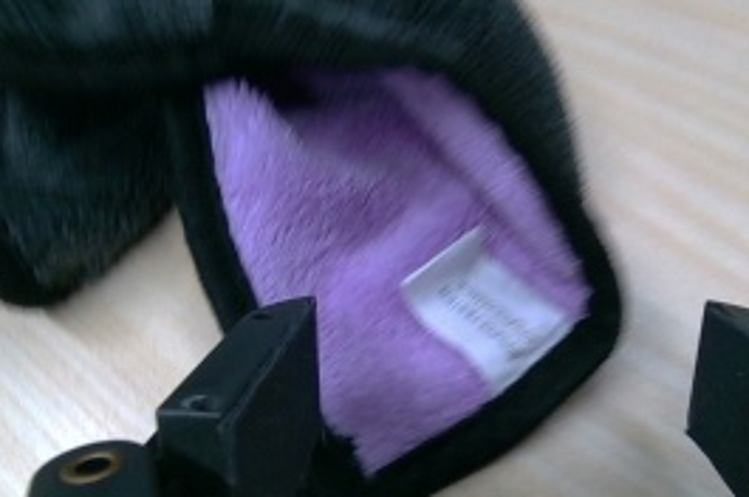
<question>What's the distance to the small white label from the camera position?</question>
<answer>129 mm</answer>
<question>open gripper how much for the small white label?</question>
<answer>21 mm</answer>
<question>What's the biggest dimension of the small white label?</question>
<answer>30 mm</answer>
